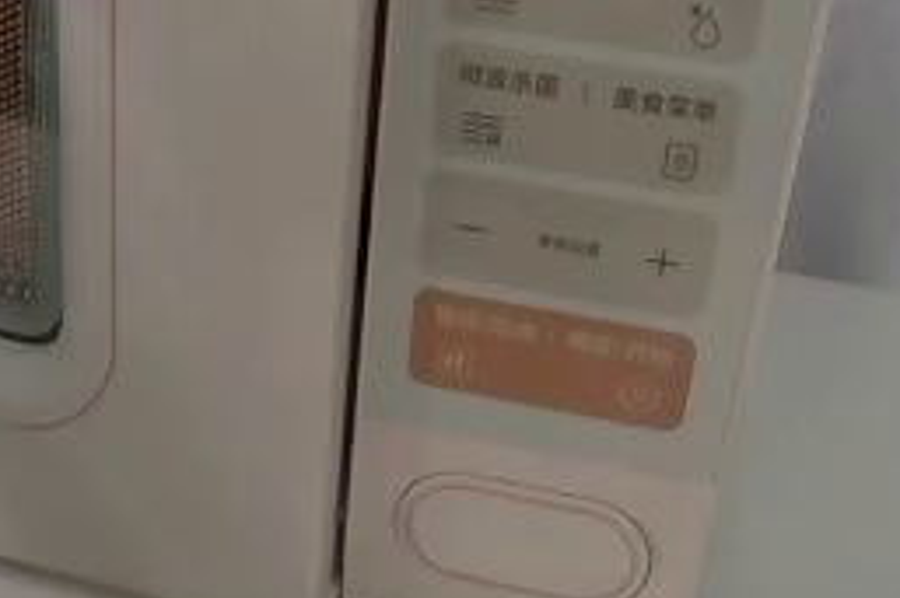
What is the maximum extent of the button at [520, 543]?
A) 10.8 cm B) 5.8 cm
B)
